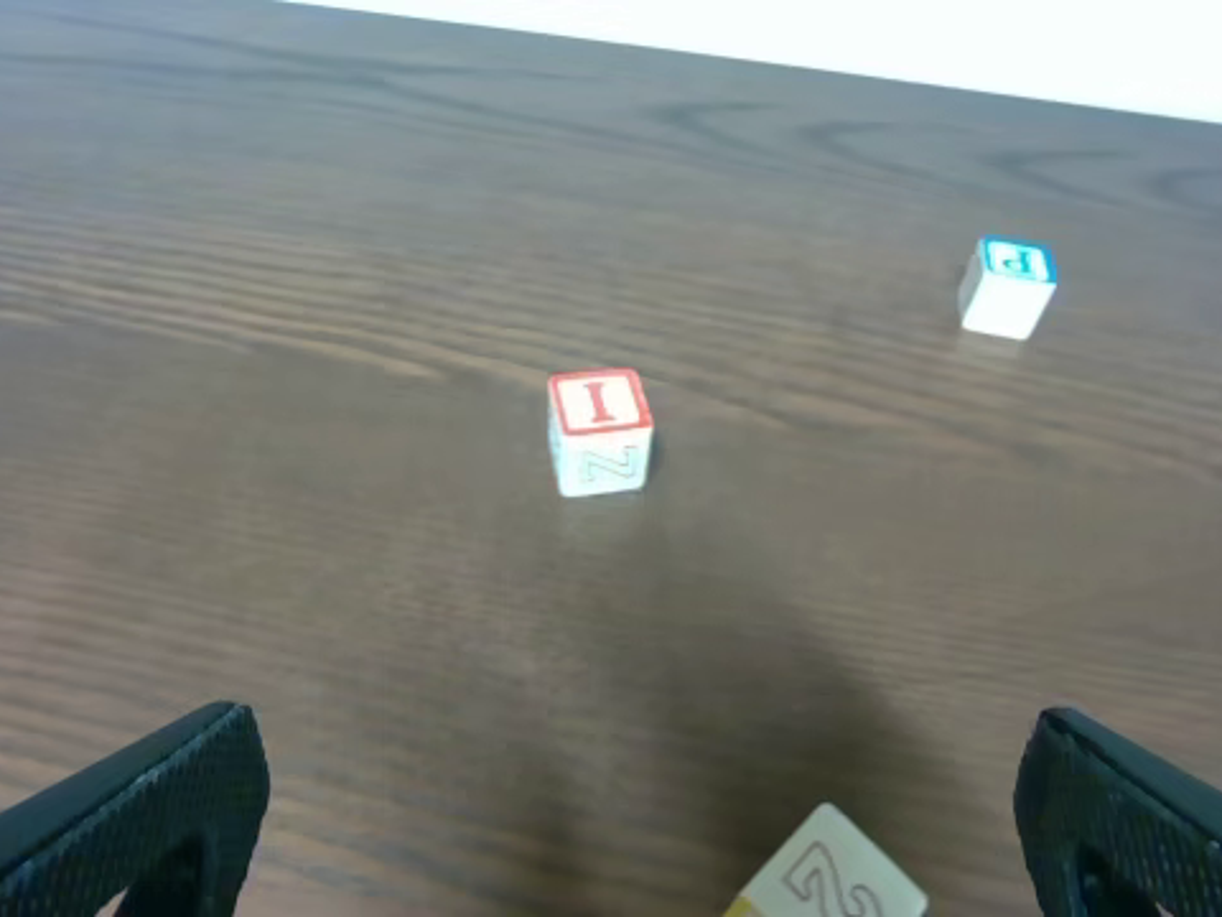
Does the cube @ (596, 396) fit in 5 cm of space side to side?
yes
